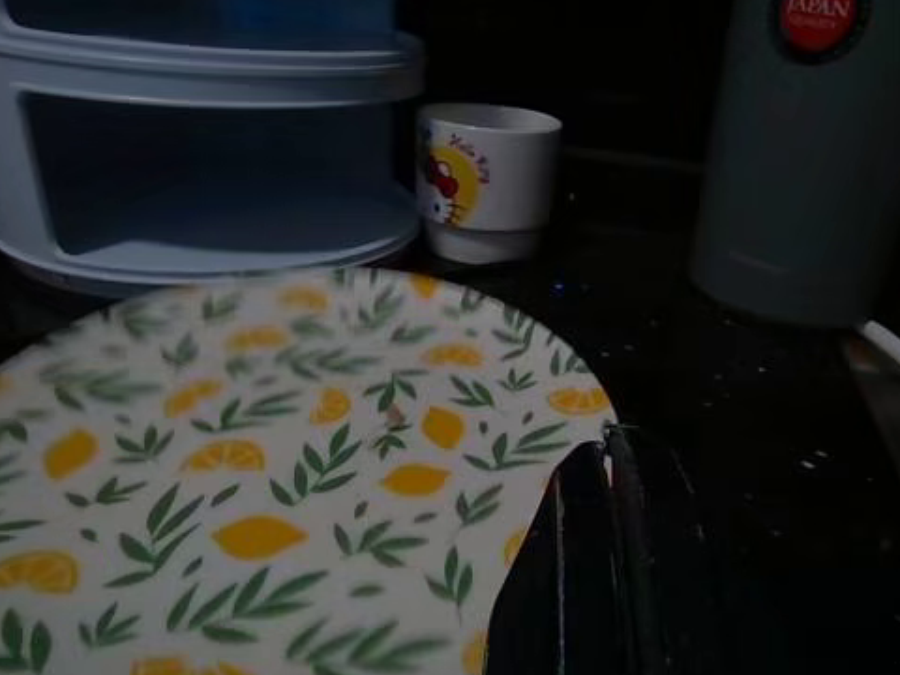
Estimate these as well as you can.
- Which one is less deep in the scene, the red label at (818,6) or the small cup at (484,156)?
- The red label.
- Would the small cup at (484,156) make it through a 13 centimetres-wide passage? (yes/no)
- Yes.
